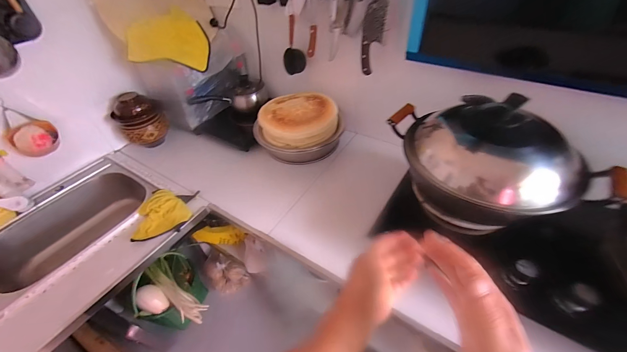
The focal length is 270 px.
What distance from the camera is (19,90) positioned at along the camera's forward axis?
2.765 ft

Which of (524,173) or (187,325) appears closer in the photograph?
(524,173)

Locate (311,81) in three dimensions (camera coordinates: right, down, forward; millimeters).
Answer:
(-7, -371, 1058)

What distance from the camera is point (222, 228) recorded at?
111.6 centimetres

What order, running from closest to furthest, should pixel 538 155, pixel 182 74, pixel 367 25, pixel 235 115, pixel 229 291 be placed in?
pixel 538 155 < pixel 367 25 < pixel 182 74 < pixel 235 115 < pixel 229 291

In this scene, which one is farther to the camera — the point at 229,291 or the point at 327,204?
the point at 229,291

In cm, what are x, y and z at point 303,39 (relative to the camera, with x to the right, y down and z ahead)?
(-3.4, -47.7, 94.3)

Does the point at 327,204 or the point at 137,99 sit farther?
the point at 137,99

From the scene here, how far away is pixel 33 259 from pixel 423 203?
1274mm

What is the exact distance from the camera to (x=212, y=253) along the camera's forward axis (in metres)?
1.434

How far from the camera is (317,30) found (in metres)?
0.896

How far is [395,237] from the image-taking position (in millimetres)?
388

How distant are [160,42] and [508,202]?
1.147 m

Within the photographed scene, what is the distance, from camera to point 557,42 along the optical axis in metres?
1.277

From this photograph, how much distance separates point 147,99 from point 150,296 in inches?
32.93

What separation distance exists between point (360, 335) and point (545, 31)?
160.4cm

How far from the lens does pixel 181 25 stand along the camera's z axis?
981mm

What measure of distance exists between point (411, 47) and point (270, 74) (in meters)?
0.600

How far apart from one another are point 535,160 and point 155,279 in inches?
55.53

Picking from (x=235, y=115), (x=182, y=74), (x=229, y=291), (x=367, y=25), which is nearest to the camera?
(x=367, y=25)

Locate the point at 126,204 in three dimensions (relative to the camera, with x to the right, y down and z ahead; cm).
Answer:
(-79.1, 12.0, 114.1)

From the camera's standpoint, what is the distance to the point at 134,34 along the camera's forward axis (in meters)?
0.920

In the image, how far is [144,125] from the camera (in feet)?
3.486
